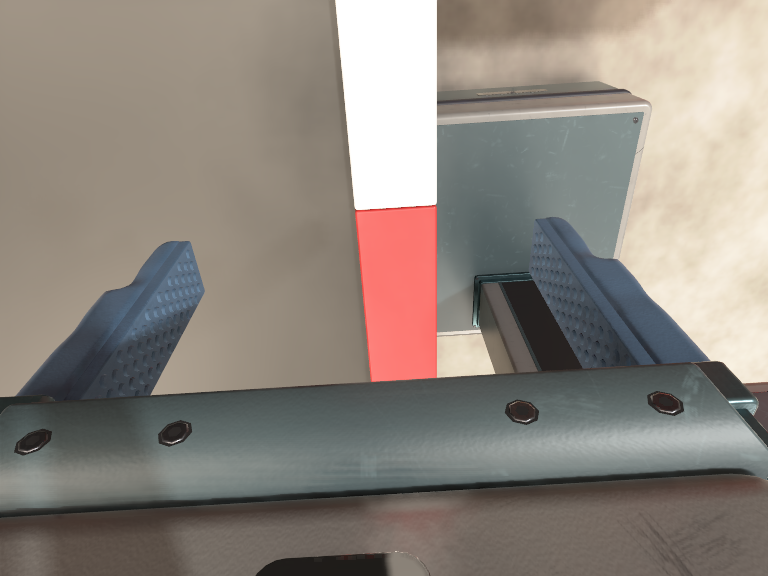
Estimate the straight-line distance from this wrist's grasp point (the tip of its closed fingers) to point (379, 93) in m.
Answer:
0.136

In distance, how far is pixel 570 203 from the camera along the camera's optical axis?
0.950 metres

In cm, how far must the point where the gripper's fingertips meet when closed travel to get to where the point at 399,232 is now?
14.4

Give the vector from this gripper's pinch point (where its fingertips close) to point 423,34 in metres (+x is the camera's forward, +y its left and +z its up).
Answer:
(0.084, -0.027, 0.118)

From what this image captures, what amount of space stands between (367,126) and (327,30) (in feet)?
0.168

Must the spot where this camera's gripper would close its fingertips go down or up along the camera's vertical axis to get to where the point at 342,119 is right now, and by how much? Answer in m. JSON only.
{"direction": "up", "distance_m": 0.084}

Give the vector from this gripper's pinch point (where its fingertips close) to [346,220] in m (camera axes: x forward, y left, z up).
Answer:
(0.145, 0.017, 0.032)

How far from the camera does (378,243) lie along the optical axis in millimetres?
308

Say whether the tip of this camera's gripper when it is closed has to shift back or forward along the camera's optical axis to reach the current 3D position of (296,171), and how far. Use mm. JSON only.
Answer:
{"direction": "forward", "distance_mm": 127}

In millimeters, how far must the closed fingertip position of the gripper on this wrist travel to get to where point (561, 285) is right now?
63

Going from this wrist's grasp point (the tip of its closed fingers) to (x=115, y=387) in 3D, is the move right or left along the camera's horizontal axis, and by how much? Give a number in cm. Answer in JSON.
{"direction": "left", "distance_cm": 5.4}

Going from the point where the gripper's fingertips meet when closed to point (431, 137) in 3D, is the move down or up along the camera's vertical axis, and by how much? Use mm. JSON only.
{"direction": "up", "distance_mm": 74}

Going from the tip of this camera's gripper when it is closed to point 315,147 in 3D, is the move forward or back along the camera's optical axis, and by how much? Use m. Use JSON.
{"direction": "forward", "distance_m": 0.120}

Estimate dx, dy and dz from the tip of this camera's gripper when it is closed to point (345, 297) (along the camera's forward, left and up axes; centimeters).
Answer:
(17.4, 2.0, -1.7)

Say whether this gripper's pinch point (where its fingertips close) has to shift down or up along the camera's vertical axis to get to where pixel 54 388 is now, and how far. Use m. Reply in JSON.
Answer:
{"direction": "down", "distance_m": 0.031}

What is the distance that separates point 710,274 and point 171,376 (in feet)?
4.720

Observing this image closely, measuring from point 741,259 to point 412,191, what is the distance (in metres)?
1.398

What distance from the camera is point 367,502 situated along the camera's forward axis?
60mm

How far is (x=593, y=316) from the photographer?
115mm

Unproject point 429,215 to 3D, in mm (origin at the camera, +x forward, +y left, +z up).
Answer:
(299, -28, 44)
